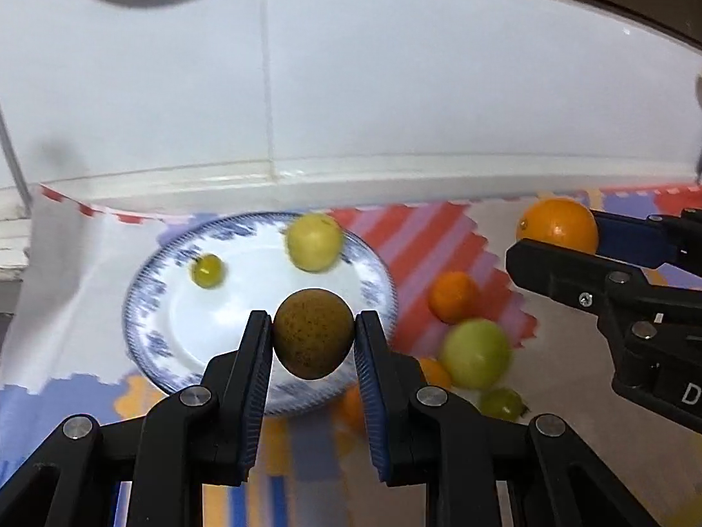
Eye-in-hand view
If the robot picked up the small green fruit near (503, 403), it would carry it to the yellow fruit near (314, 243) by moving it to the left in the frame.
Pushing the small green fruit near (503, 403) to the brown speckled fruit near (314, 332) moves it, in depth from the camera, closer
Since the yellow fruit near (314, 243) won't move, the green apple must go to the left in the image to meet it.
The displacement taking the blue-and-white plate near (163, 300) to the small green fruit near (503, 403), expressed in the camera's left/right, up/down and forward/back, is 10 inches to the right, 2 inches down and 4 inches back.
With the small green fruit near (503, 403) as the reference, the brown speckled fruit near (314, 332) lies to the left in the picture.
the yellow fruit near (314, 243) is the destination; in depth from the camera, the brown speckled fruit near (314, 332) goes farther
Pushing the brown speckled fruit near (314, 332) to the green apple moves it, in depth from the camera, farther
